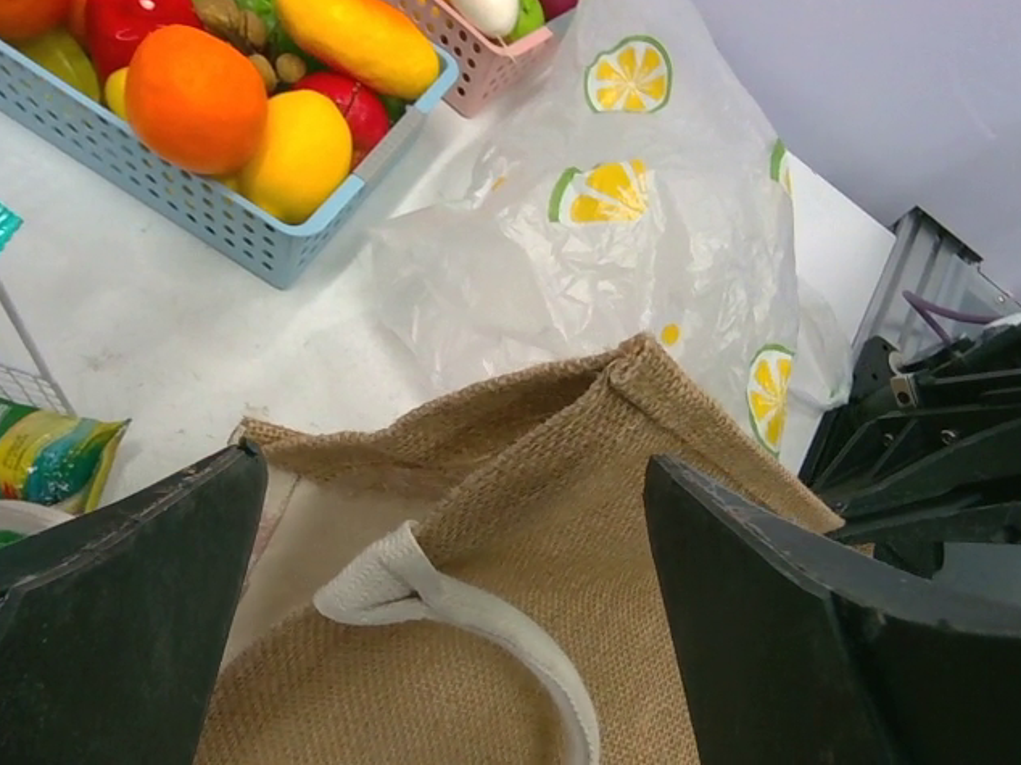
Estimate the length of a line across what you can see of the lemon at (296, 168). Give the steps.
Actual span: about 8.2 cm
Edge pixels: (277, 217), (324, 97)
Span in pixels = sqrt((324 - 277)^2 + (217 - 97)^2) = 129 px
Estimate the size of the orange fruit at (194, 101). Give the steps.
Actual span: about 6.9 cm
Edge pixels: (166, 159), (224, 42)
Span in pixels = sqrt((224 - 166)^2 + (159 - 42)^2) = 131 px
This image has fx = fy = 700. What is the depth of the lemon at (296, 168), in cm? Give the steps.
Distance from the camera = focal length * actual span / span in pixels = 700 * 8.2 / 129 = 44.5 cm
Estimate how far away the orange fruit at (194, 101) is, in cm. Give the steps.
Distance from the camera = focal length * actual span / span in pixels = 700 * 6.9 / 131 = 36.9 cm
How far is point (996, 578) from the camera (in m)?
0.586
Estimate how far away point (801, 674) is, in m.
0.077
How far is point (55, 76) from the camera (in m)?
0.404
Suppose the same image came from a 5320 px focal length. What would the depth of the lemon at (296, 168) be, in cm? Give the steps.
Distance from the camera = focal length * actual span / span in pixels = 5320 * 8.2 / 129 = 338.2 cm
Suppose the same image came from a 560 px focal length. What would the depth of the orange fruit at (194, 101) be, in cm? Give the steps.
Distance from the camera = focal length * actual span / span in pixels = 560 * 6.9 / 131 = 29.5 cm
